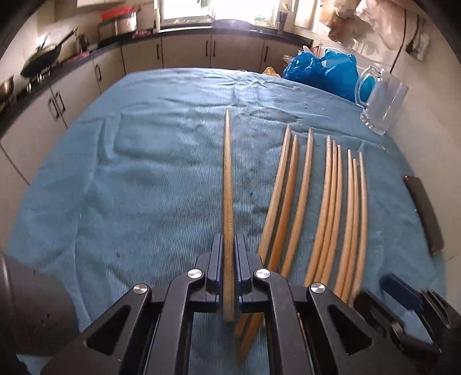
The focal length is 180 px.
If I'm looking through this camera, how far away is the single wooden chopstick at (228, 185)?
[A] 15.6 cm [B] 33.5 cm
A
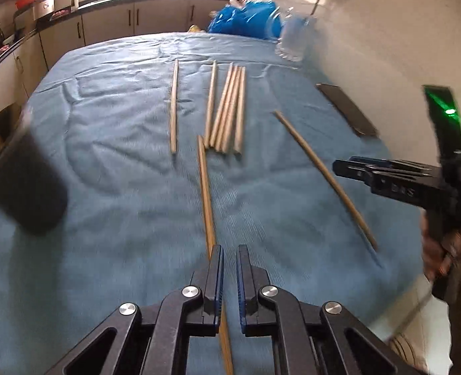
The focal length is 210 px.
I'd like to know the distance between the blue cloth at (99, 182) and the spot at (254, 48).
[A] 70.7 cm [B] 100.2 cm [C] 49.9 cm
C
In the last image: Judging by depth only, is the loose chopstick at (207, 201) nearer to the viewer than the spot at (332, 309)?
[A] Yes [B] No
B
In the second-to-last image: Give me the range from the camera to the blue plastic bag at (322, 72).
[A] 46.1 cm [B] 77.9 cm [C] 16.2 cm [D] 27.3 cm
A
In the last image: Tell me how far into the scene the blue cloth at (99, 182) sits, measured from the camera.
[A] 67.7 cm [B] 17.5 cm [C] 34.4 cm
B
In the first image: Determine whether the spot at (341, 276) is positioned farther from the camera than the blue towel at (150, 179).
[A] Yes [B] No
B
